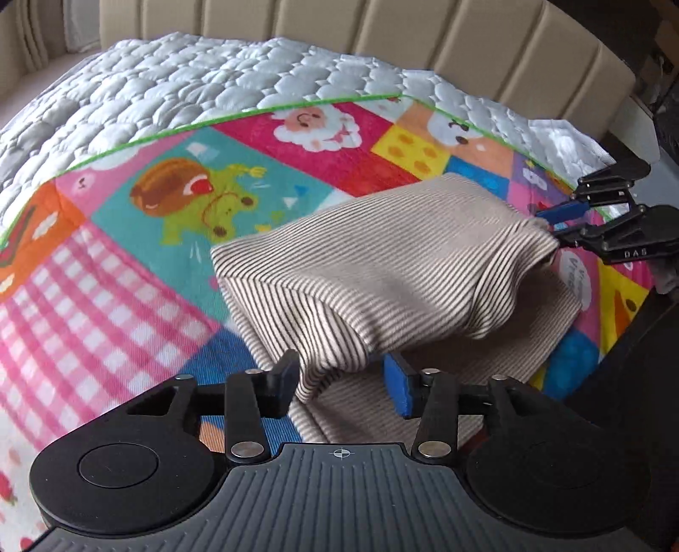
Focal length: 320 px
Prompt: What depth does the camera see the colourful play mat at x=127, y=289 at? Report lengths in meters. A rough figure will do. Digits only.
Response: 0.23

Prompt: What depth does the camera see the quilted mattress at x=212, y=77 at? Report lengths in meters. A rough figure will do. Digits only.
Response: 0.43

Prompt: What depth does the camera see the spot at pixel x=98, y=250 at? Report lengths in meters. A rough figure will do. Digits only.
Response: 0.24

